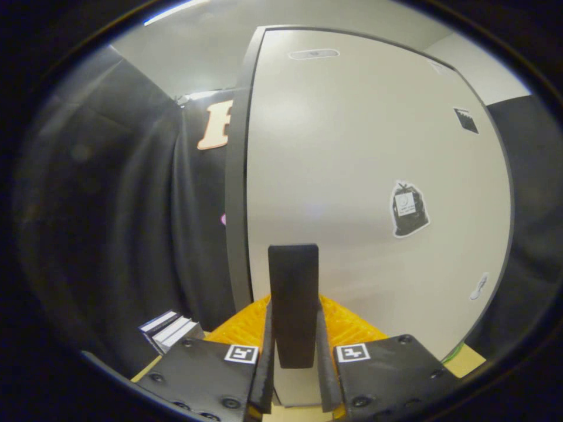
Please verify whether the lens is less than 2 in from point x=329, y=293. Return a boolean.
False
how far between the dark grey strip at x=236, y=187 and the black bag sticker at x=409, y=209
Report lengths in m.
~0.142 m
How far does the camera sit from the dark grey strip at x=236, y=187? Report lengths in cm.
~14.5 cm
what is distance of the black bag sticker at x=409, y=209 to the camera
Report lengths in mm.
~133 mm
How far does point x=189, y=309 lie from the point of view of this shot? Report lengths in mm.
~744 mm
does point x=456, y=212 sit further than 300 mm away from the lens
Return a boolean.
False
